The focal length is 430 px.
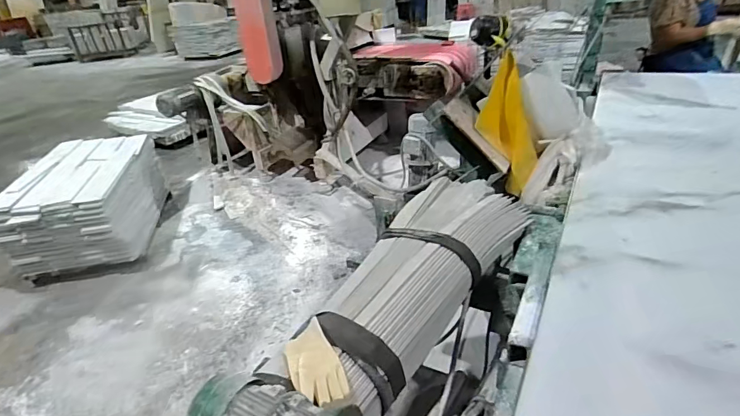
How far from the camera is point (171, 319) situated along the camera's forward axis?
6.641ft

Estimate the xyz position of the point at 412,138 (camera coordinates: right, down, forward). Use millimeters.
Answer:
(220, -370, 2331)

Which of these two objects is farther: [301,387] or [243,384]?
[301,387]

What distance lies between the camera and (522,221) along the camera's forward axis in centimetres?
130.1

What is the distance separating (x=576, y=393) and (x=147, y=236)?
2393 mm

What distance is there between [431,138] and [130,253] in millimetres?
1736

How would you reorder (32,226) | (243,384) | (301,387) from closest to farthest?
(243,384), (301,387), (32,226)

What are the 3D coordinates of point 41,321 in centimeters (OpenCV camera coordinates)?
(-167.0, 57.5, 206.1)

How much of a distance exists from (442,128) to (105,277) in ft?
6.704

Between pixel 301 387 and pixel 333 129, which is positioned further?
pixel 333 129

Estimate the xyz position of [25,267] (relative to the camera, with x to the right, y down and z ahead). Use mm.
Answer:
(-1840, 319, 2176)

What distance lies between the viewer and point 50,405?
1.608 m

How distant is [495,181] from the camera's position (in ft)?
5.072

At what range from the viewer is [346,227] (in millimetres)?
2574

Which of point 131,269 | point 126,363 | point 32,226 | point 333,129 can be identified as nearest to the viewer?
point 126,363

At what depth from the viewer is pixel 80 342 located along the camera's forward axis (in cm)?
192.7

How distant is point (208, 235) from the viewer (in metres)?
2.649

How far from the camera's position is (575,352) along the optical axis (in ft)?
3.209

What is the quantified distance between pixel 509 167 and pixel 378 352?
88.0 centimetres

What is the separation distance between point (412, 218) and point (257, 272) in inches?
50.03

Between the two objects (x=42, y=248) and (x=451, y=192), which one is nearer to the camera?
(x=451, y=192)

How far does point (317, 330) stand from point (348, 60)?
2133 millimetres

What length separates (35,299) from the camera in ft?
7.260
